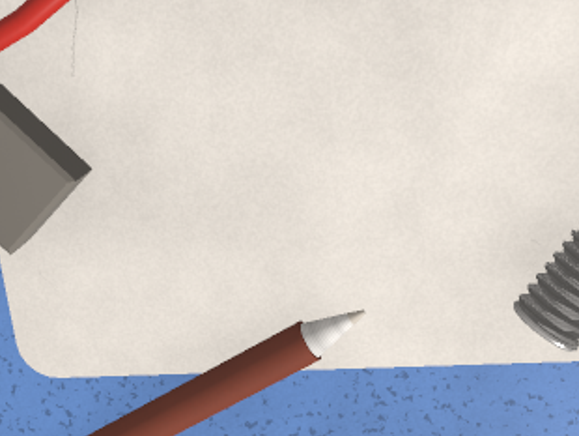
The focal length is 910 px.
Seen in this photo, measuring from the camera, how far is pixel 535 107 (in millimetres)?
189

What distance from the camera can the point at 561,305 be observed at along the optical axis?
0.18 metres

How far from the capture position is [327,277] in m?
0.20

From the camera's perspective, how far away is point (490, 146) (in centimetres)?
19.2

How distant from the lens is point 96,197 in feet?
0.67

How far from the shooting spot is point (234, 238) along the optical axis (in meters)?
0.20
